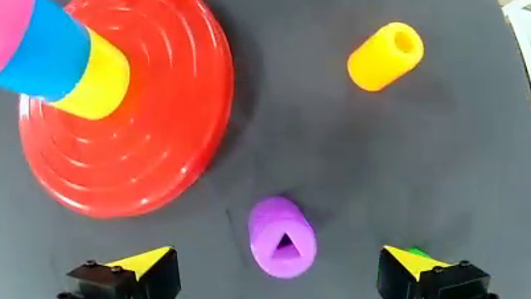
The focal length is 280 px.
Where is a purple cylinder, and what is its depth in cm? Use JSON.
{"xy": [282, 234], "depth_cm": 12.9}
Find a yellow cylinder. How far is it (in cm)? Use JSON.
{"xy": [390, 53], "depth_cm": 13.9}
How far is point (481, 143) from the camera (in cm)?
19.8
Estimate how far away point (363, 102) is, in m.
0.186
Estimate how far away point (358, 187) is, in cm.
18.5
